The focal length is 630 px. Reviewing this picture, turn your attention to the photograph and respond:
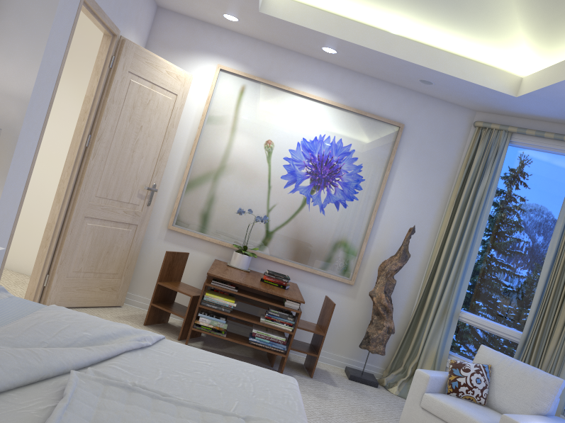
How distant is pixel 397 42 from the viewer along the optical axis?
459 cm

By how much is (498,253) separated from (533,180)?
0.66 metres

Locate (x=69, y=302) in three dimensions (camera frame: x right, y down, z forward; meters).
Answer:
(-1.59, 0.68, 4.70)

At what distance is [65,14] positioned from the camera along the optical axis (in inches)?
133

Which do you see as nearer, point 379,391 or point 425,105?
point 379,391

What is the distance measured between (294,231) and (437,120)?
1.57 m

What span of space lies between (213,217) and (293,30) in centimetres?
170

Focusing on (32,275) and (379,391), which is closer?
(32,275)

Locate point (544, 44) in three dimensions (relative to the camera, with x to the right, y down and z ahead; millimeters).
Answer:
(1800, -1146, 4326)

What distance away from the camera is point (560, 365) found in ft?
14.8

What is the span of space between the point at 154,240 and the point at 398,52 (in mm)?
2536

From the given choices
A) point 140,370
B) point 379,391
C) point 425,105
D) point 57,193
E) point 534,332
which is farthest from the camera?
point 425,105

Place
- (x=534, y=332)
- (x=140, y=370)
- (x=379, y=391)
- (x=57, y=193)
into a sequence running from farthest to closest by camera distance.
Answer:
(x=379, y=391), (x=534, y=332), (x=57, y=193), (x=140, y=370)

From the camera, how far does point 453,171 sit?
5485mm

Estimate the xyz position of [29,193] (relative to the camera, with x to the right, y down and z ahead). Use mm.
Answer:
(-2139, -155, 5326)

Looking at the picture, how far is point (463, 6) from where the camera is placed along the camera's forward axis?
4.39 meters

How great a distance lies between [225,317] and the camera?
15.0ft

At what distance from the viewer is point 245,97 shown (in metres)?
5.38

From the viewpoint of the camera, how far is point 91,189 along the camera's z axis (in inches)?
180

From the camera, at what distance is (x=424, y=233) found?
5.49m

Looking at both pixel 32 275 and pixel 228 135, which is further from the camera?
pixel 228 135

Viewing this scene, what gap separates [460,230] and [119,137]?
2861mm

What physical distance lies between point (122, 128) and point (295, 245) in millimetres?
1753
